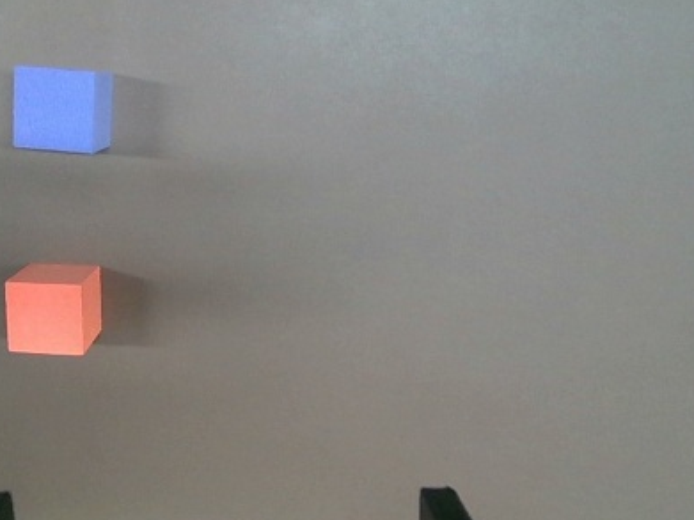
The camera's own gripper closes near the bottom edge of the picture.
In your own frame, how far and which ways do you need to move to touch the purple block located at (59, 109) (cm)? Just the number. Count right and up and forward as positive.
(-13.6, 12.4, 35.8)
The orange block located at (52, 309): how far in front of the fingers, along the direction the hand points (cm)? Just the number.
38.0
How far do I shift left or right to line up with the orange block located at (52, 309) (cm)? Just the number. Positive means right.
-15.3
